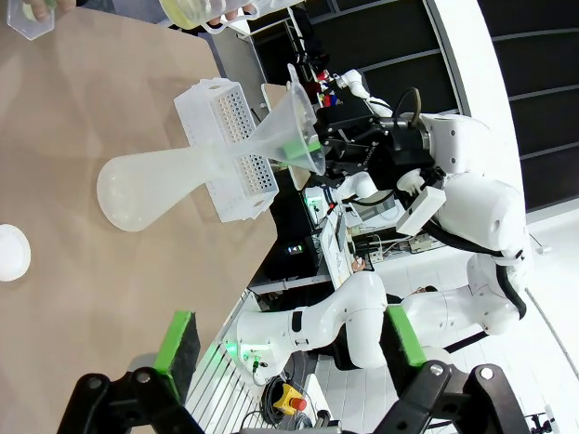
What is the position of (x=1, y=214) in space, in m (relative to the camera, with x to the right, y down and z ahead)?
(-0.280, -0.004, 0.240)

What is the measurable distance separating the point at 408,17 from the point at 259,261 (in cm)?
420.1

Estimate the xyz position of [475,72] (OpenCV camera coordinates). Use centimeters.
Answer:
(230.5, -180.4, 347.7)

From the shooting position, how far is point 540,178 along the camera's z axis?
3.701 metres

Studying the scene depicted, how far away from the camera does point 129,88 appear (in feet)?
1.574

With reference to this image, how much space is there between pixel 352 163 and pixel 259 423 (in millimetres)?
781

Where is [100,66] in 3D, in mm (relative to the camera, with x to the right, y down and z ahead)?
(-285, -229, 417)

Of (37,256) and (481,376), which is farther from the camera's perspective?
(37,256)

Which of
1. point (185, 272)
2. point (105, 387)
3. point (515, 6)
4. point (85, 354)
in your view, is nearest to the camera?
point (105, 387)

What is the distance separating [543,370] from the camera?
1959mm

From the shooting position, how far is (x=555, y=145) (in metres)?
3.484

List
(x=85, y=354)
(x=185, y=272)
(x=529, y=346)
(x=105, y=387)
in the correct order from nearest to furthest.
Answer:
(x=105, y=387)
(x=85, y=354)
(x=185, y=272)
(x=529, y=346)

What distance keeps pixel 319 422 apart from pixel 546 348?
8.024 feet

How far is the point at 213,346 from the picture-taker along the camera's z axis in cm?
74.8

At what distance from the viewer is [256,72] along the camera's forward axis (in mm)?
4256

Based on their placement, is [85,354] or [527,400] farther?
[527,400]

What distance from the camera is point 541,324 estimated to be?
2.388m

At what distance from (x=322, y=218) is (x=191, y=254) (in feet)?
4.833

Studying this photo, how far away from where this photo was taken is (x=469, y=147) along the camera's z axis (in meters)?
0.358

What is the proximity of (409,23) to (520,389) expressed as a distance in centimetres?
420.3

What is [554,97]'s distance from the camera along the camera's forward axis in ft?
10.736

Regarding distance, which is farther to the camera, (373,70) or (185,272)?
(373,70)

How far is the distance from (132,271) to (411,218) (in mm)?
353
